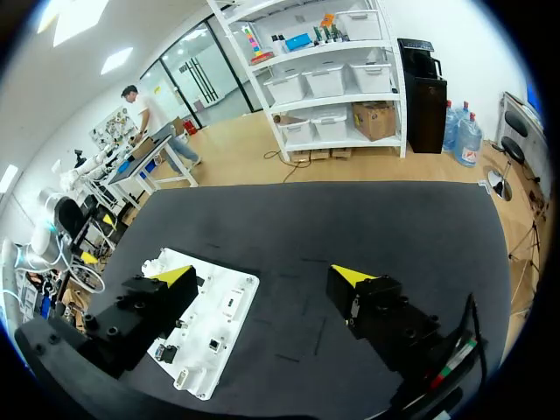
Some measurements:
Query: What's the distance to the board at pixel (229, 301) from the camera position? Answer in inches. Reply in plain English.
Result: The camera is separated from the board at pixel (229, 301) by 9.9 inches.
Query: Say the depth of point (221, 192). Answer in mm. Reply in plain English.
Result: Seen from the camera, point (221, 192) lies at a depth of 510 millimeters.
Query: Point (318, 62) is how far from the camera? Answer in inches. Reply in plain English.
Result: Measured from the camera, point (318, 62) is 48.7 inches away.
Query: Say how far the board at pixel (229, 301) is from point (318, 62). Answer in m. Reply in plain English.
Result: The Euclidean distance from the board at pixel (229, 301) to point (318, 62) measures 1.786 meters.
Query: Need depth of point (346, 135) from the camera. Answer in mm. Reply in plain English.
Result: The estimated depth of point (346, 135) from the camera is 1336 millimeters.
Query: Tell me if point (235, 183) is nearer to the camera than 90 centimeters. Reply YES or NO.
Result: NO
